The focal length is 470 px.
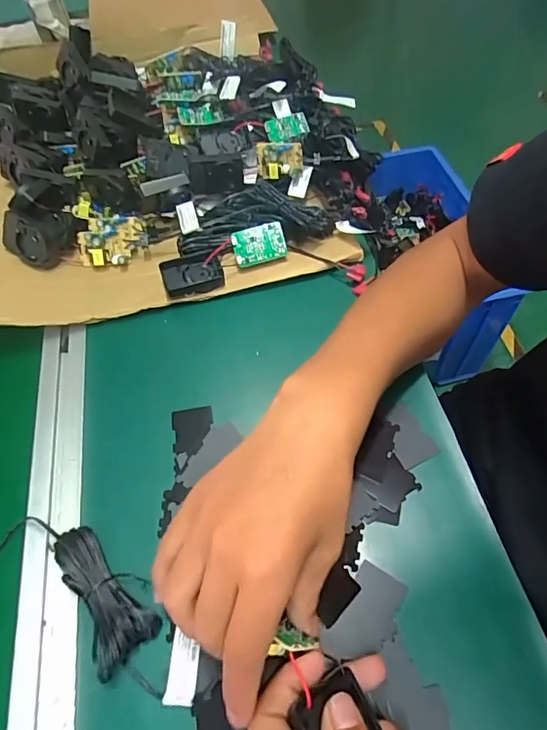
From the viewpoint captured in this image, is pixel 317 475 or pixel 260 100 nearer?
pixel 317 475

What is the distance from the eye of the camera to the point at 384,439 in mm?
384

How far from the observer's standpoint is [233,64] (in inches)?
22.29

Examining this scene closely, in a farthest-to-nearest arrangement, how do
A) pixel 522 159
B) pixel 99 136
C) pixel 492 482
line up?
pixel 99 136 > pixel 492 482 > pixel 522 159

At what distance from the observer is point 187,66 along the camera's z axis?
57.9 cm

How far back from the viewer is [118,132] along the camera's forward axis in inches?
20.42

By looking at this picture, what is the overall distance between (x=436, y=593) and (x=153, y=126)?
0.527 m

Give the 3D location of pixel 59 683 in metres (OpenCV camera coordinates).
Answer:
(-0.134, 0.199, 0.313)

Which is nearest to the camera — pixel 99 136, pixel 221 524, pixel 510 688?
pixel 221 524

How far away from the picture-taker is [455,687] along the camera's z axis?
29.8 cm

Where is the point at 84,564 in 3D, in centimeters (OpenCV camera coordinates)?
(-12.8, 13.4, 33.2)

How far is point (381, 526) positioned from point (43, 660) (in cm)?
24.2

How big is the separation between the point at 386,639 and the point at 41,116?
2.121 ft

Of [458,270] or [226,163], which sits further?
[226,163]

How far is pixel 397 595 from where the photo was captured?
1.067 feet

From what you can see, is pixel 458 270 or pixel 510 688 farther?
pixel 458 270

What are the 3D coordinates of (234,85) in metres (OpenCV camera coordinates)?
(-0.047, -0.346, 0.558)

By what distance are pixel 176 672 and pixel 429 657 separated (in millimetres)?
160

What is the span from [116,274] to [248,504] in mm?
325

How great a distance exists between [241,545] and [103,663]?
135 mm

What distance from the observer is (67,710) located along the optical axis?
12.05 inches

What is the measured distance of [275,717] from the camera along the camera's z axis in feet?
0.838

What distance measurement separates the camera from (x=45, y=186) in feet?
1.601
